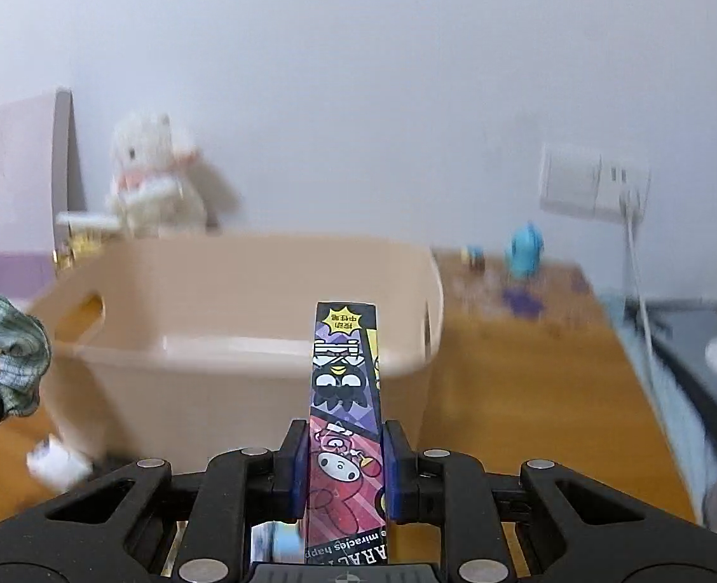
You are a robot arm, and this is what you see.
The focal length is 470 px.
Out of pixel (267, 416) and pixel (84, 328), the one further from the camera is pixel (84, 328).
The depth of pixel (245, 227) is 760 millimeters.
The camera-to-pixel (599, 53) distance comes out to 553 millimeters.
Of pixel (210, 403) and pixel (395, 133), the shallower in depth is pixel (210, 403).
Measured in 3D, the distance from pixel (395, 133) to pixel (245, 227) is 285 millimeters.
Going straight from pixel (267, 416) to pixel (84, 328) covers 380 millimeters.
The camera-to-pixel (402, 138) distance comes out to 660 millimeters.
